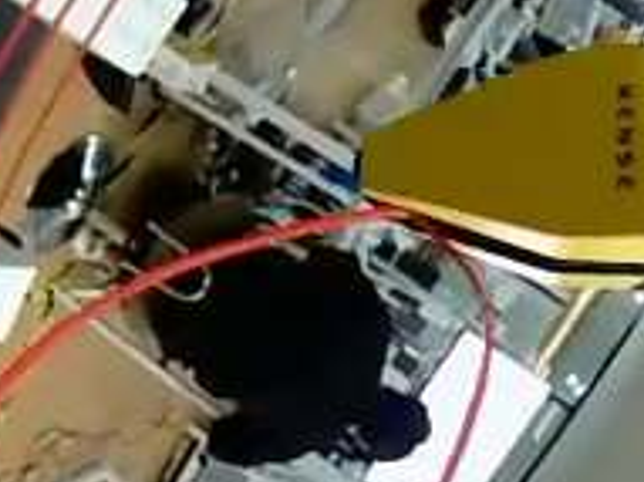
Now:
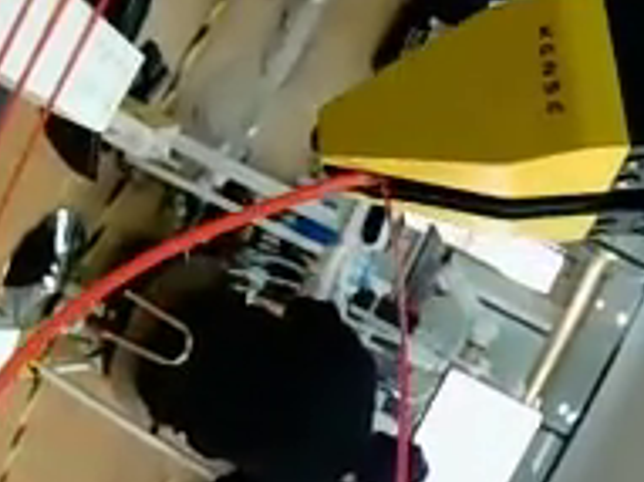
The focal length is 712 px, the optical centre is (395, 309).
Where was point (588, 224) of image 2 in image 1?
[636, 280]
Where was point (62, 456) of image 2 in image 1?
[68, 381]
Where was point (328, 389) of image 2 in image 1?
[342, 342]
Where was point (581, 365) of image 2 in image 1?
[594, 339]
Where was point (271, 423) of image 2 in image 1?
[281, 369]
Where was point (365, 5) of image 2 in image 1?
out of view
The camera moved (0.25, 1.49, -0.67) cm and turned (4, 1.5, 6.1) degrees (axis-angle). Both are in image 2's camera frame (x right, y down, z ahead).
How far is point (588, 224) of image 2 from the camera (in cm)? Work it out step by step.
Same point in image 1: (636, 280)
Lens distortion: too large to triangulate
Depth ≈ 12.6 cm
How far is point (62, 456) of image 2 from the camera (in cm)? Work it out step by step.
Same point in image 1: (68, 381)
Lens distortion: too large to triangulate
Depth ≈ 247.8 cm
